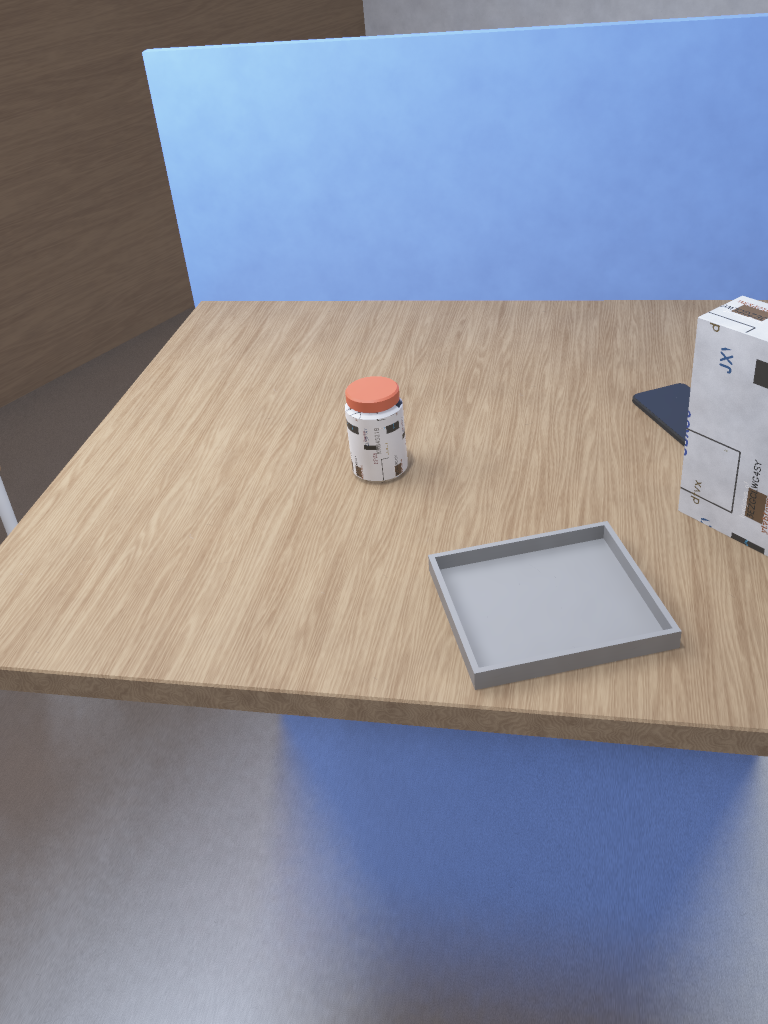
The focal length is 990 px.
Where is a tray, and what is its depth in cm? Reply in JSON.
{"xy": [549, 604], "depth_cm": 88.2}
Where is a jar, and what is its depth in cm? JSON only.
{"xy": [376, 429], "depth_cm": 102.7}
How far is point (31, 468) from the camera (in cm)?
292.9
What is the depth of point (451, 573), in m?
0.93
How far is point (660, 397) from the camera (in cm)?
115.2
